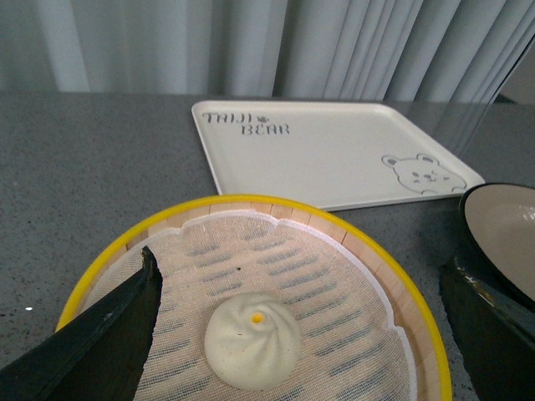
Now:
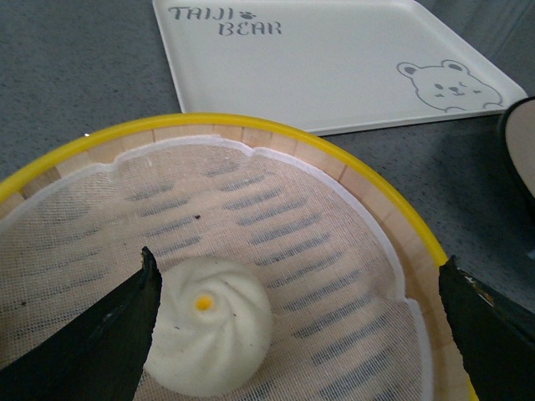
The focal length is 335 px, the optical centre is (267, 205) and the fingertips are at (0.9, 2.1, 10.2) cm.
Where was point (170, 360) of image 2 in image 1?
[234, 357]
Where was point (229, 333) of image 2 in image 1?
[274, 339]
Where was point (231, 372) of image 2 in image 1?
[276, 368]
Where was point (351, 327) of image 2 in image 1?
[356, 349]
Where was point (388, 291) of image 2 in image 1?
[382, 323]
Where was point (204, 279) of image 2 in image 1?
[255, 304]
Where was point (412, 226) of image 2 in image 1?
[396, 274]
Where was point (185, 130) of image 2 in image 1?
[232, 206]
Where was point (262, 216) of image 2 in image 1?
[286, 269]
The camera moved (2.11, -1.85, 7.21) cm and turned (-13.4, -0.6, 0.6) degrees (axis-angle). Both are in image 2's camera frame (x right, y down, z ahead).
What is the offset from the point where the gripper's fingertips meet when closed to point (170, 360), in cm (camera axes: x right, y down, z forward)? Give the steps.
Match in image 1: (234, 357)
Lens distortion: small
With the camera's turn undone = (234, 357) rotated by (13.4, 0.6, -0.6) degrees = (241, 270)
Shift in y = 270 − 360 = -90 px
Pixels from centre = 270 − 205 = 65 px
Depth = (focal length × move down − pixels from centre × move ahead) / shift = (335 × (-1.85) − 65 × 7.21) / (-90) = (-619.75 − 468.65) / (-90) = -1088.4 / (-90) = 12.1 cm
Right of the camera = (x − centre x) × depth / focal length = (170 − 267) × 12.1 / 335 = -3.5 cm
Down from the camera = (y − centre y) × depth / focal length = (360 − 205) × 12.1 / 335 = 5.6 cm
From the fingertips = (right, down, depth) − fingertips = (-3.5, 5.6, 12.1) − (0.9, 2.1, 10.2) = (-4.4, 3.5, 1.9) cm
If I closed now, would that point be between the fingertips? no
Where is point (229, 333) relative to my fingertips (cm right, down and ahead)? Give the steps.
Match in image 1: (274, 339)
Lens distortion: small
With the camera's turn undone = (274, 339) rotated by (13.4, 0.6, -0.6) degrees = (278, 254)
Shift in y = 254 − 333 = -79 px
Pixels from centre = 254 − 205 = 49 px
Depth = (focal length × move down − pixels from centre × move ahead) / shift = (335 × (-1.85) − 49 × 7.21) / (-79) = (-619.75 − 353.29) / (-79) = -973.04 / (-79) = 12.3 cm
Right of the camera = (x − centre x) × depth / focal length = (229 − 267) × 12.3 / 335 = -1.4 cm
Down from the camera = (y − centre y) × depth / focal length = (333 − 205) × 12.3 / 335 = 4.7 cm
From the fingertips = (right, down, depth) − fingertips = (-1.4, 4.7, 12.3) − (0.9, 2.1, 10.2) = (-2.3, 2.6, 2.1) cm
If I closed now, would that point be between the fingertips? no
